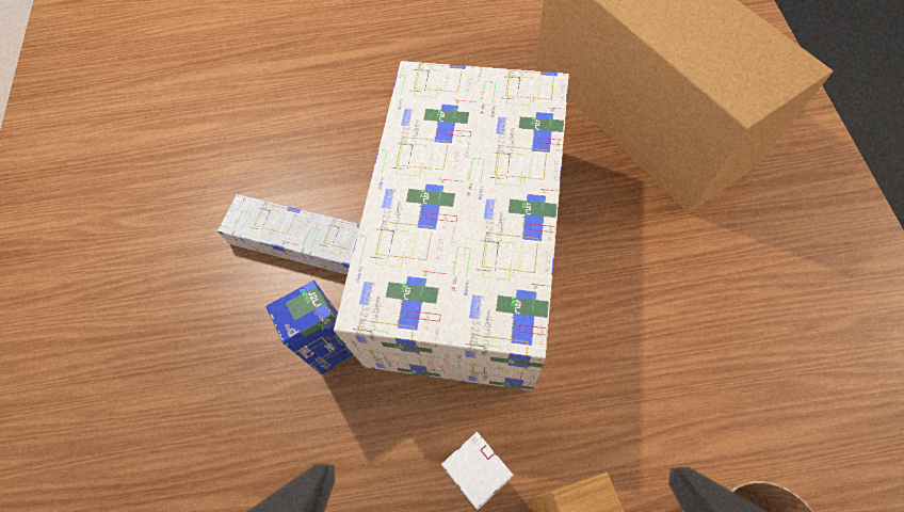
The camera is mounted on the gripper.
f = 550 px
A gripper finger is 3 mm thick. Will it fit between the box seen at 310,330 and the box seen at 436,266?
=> yes
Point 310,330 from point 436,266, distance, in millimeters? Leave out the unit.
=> 104
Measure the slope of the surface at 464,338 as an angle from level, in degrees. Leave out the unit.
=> 0
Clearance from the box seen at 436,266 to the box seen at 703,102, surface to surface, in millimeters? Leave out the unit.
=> 57
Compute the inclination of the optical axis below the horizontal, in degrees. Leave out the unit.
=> 65
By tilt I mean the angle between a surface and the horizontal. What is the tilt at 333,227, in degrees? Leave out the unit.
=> 0
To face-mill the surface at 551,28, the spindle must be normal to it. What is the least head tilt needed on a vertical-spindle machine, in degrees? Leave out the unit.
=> 90
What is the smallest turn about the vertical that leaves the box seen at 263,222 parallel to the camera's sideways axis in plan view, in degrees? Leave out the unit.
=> 16
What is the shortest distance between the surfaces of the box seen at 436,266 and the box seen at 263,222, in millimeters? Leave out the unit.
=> 10
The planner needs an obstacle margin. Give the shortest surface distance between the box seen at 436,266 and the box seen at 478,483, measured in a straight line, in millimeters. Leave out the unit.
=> 51
